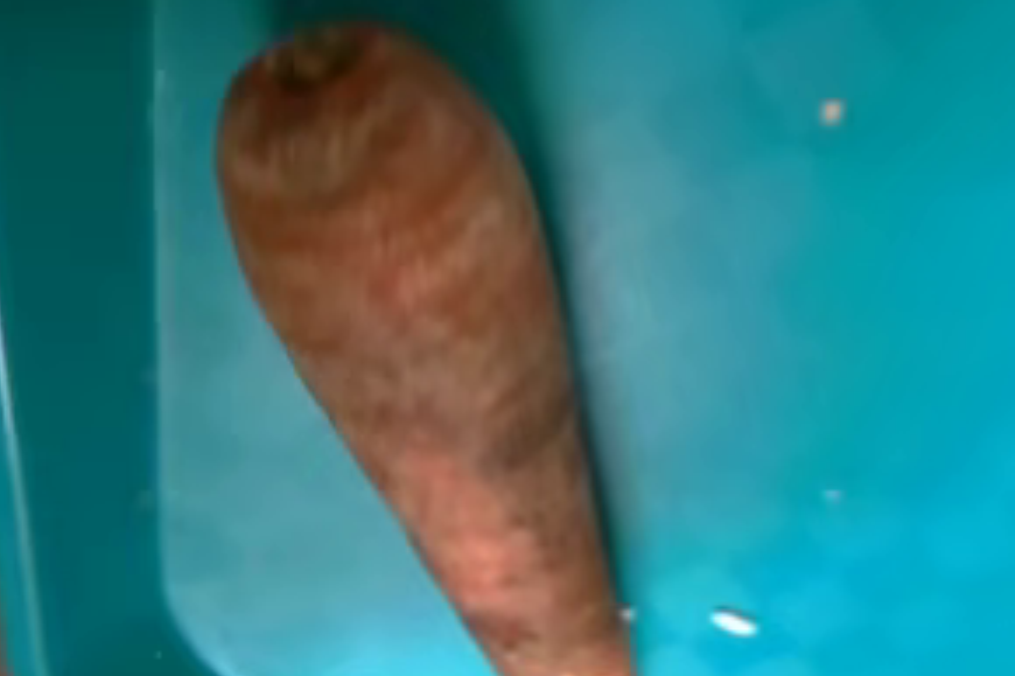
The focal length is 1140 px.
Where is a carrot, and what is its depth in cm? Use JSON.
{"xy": [369, 166], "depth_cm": 9.1}
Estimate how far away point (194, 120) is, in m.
0.12
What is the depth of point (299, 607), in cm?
16.0
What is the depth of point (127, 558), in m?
0.15
